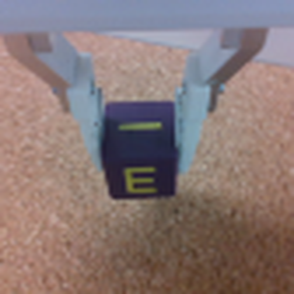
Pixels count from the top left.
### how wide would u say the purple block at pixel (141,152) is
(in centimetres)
About 3.3cm, judging by the image.

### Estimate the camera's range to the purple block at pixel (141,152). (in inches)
6.8in or so.

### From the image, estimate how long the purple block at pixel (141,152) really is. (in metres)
close to 0.052m

